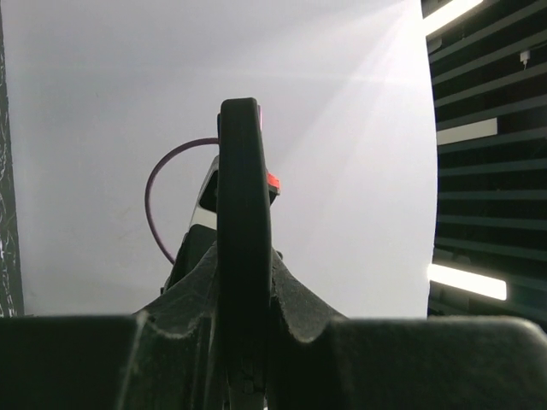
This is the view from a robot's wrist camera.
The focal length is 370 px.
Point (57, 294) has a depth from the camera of 719 millimeters.
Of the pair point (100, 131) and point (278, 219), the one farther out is point (278, 219).
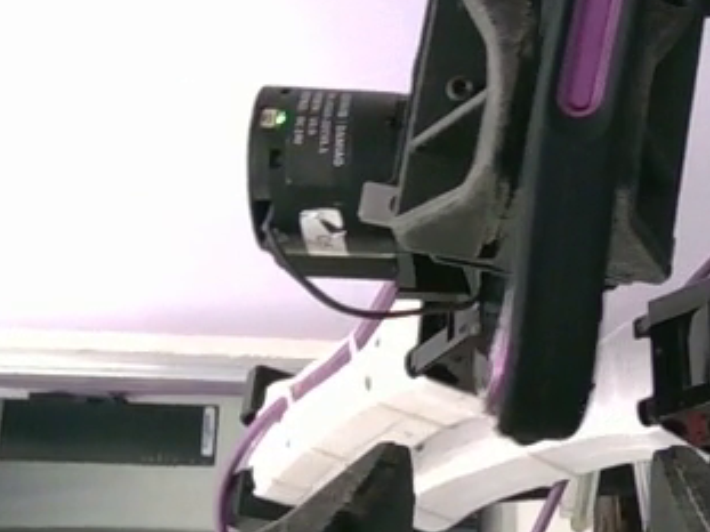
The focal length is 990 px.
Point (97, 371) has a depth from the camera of 870 millimeters.
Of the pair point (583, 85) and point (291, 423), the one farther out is point (291, 423).
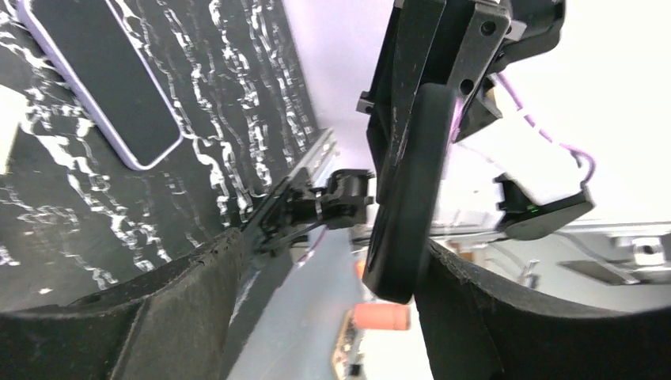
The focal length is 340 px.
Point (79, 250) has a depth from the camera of 267 millimeters.
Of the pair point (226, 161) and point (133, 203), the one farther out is point (226, 161).
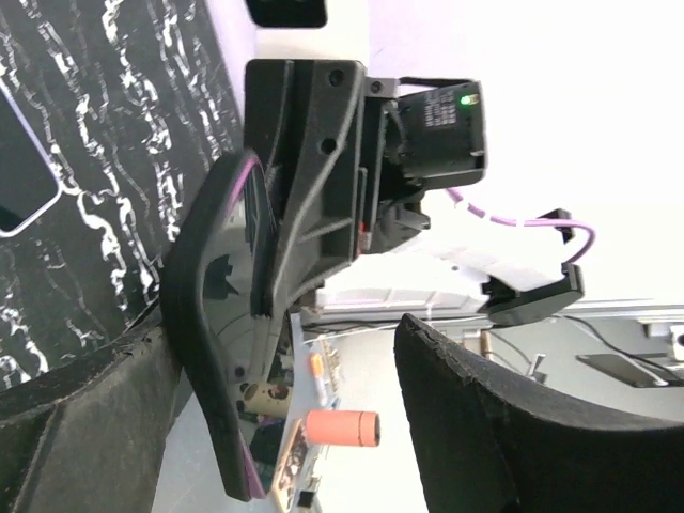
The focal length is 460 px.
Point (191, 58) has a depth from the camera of 594 millimeters.
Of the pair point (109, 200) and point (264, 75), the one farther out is point (109, 200).
